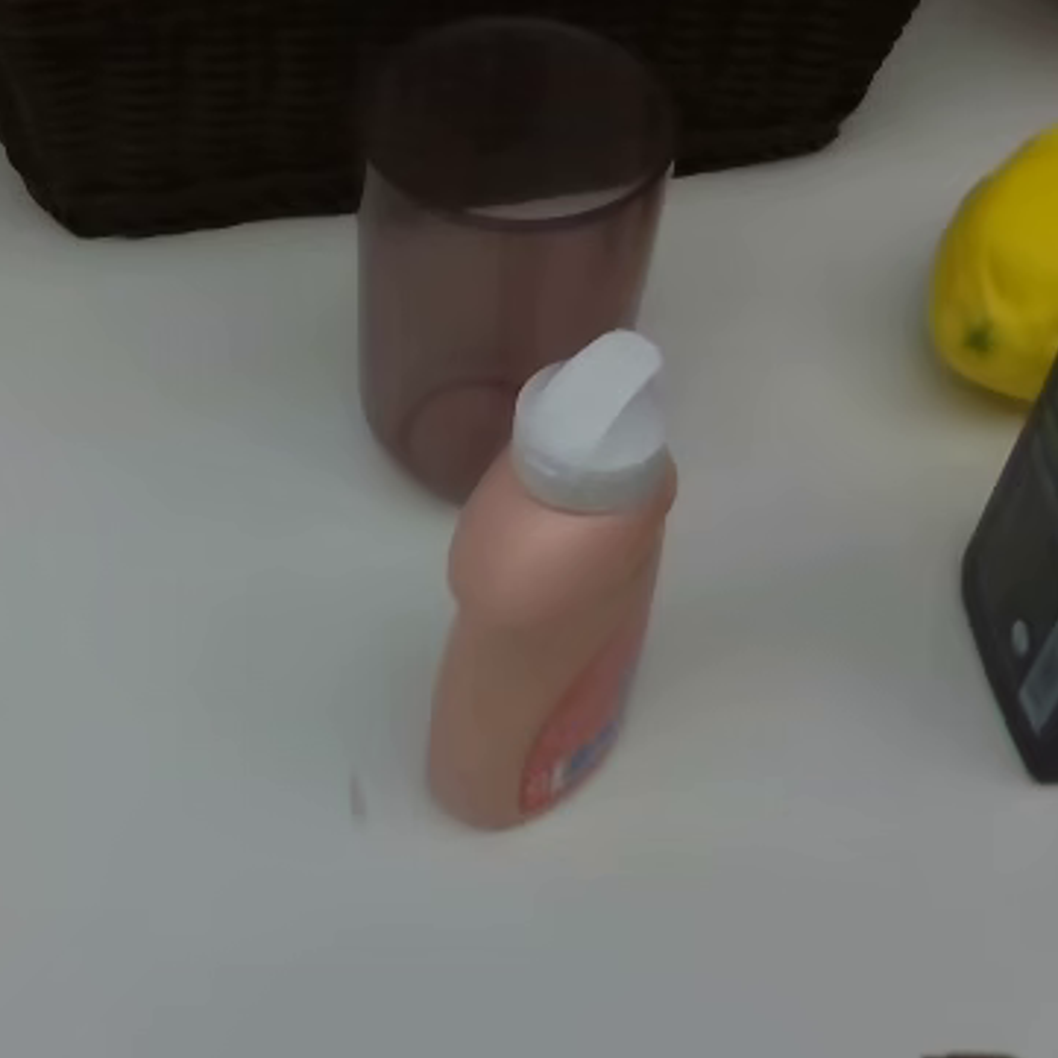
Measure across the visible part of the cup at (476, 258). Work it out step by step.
Physical span ≈ 5.7 cm
Edges: (360, 253), (647, 267)
Apparent span = √((647 − 360)² + (267 − 253)²) = 287 px
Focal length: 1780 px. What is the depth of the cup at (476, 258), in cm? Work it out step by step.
Depth = focal length × physical span ÷ apparent span = 1780 × 5.7 ÷ 287 = 35.4 cm
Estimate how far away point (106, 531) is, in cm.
39.6
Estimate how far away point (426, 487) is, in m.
0.405
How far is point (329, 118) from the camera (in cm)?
42.7
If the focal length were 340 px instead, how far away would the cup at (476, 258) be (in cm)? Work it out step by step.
Depth = focal length × physical span ÷ apparent span = 340 × 5.7 ÷ 287 = 6.8 cm
